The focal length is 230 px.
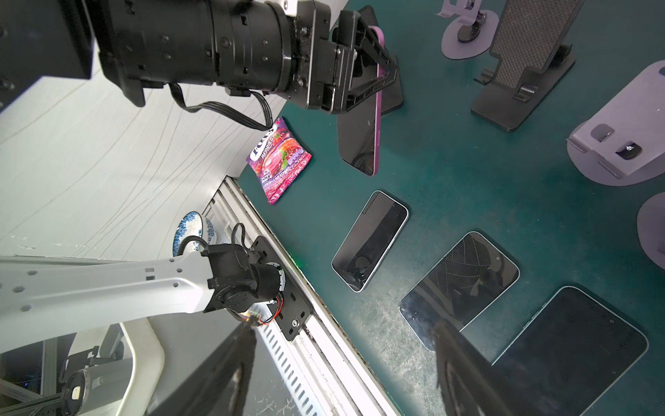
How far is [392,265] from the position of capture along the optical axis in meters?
0.356

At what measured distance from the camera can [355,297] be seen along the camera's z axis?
1.219ft

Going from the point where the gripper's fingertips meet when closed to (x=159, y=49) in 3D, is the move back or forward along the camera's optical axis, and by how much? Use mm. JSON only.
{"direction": "forward", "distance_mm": 40}

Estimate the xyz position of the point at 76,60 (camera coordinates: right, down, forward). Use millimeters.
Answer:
(-128, -62, 111)

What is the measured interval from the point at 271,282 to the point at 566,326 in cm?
39.5

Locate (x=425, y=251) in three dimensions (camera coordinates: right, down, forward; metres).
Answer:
(0.117, 0.068, 0.339)

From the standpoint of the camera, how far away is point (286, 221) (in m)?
0.485

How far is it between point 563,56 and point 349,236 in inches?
14.40

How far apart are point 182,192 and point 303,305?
0.420m

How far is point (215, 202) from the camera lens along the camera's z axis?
0.624 meters

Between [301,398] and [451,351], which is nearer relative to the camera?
[451,351]

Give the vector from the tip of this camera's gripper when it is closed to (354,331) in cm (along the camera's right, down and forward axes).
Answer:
(1.7, 13.8, 26.4)

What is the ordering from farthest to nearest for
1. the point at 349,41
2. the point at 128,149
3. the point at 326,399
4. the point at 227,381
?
the point at 128,149, the point at 326,399, the point at 349,41, the point at 227,381

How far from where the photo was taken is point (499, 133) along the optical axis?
0.326m

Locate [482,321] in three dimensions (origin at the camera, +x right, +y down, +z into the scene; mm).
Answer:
(168, 138, 286)

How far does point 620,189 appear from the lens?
25.3 centimetres

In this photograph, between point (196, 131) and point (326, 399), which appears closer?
point (326, 399)

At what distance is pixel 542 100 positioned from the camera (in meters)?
0.309

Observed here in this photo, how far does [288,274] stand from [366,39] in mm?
376

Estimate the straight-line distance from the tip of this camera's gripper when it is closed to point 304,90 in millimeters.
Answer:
161

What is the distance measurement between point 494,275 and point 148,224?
717 mm

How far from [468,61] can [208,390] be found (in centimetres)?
46.7

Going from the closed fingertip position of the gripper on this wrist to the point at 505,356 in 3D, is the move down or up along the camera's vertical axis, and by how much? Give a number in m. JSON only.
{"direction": "down", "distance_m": 0.115}

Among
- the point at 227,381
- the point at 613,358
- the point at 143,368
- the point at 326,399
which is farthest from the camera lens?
the point at 143,368

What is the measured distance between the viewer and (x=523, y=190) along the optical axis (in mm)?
297

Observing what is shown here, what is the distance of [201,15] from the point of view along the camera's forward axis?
0.462 ft

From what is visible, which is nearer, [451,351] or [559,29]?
[451,351]
